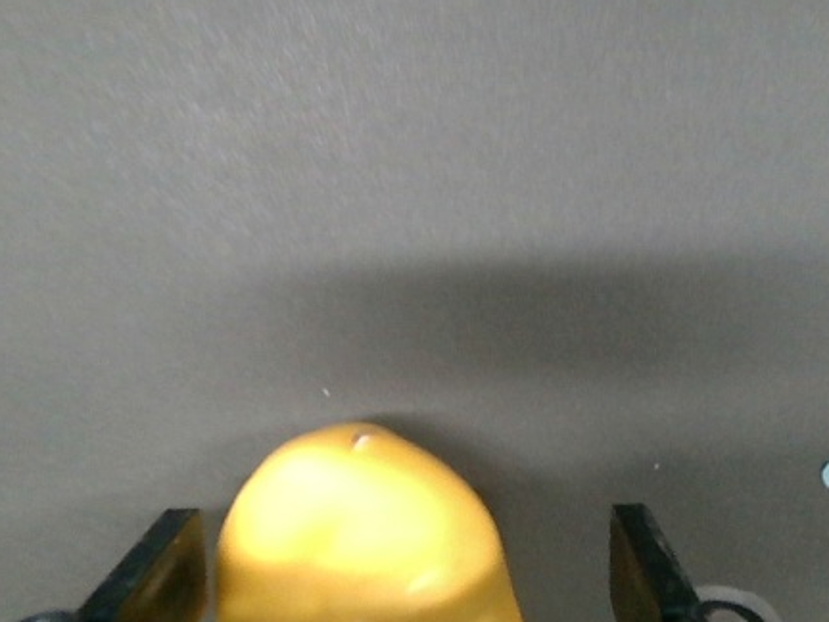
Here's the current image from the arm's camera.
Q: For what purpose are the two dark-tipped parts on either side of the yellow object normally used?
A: Gripping objects
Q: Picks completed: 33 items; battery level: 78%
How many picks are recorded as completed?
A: The record shows 33 items picked.
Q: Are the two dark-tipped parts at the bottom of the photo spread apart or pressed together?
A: Spread apart
Q: teleop check: sideways distance from claw to the lumpy yellow-tan potato near [365, 588]? Measure in m. Leave out the unit. Count left as positive.
A: 0.007
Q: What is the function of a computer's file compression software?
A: It reduces the size of files so that they occupy less storage space.
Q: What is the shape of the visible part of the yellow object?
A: Rounded, like a dome
